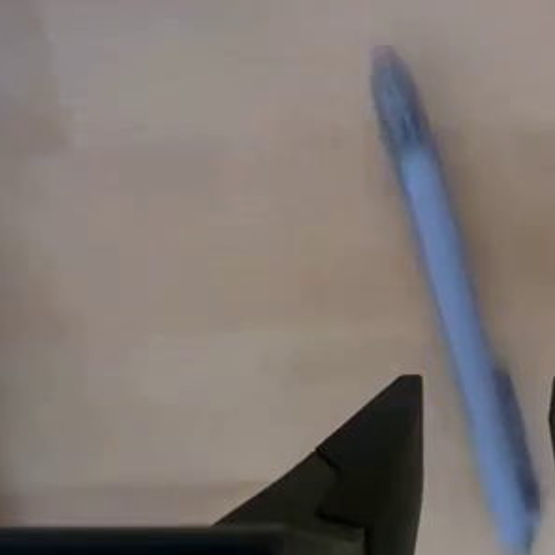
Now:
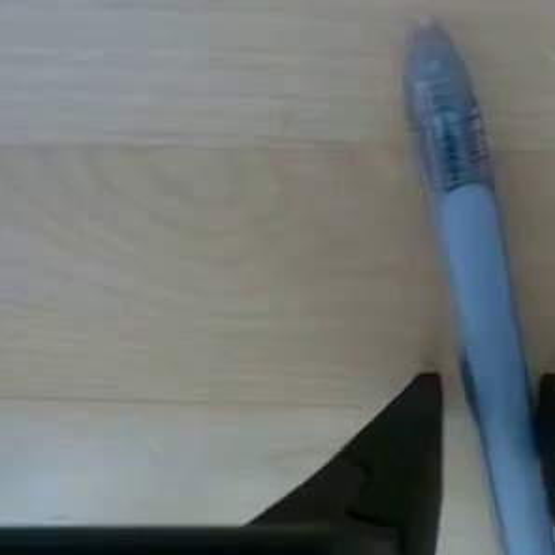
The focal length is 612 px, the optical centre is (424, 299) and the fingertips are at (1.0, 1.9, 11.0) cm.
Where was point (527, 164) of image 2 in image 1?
[457, 136]
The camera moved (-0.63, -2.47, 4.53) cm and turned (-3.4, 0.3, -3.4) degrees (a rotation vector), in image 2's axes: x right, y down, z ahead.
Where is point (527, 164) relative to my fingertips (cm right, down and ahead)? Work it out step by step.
Same point in image 1: (457, 136)
Lens distortion: small
With the camera's turn undone = (457, 136) rotated by (3.4, -0.3, 3.4) degrees = (465, 99)
Disparity in y = 99 - 164 = -65 px
Pixels from centre = 99 - 299 = -200 px
Depth = (focal length * move down - pixels from centre * move ahead) / disparity = (612 * (-2.47) - (-200) * 4.53) / (-65) = (-1511.64 - (-906)) / (-65) = -605.64 / (-65) = 9.3 cm
Right of the camera = (x - centre x) * depth / focal length = (527 - 424) * 9.3 / 612 = 1.6 cm
Down from the camera = (y - centre y) * depth / focal length = (164 - 299) * 9.3 / 612 = -2.1 cm
From the fingertips = (right, down, depth) - fingertips = (1.6, -2.1, 9.3) - (1.0, 1.9, 11.0) = (0.6, -4.0, -1.7) cm
Would closing now pinch that exact spot? no
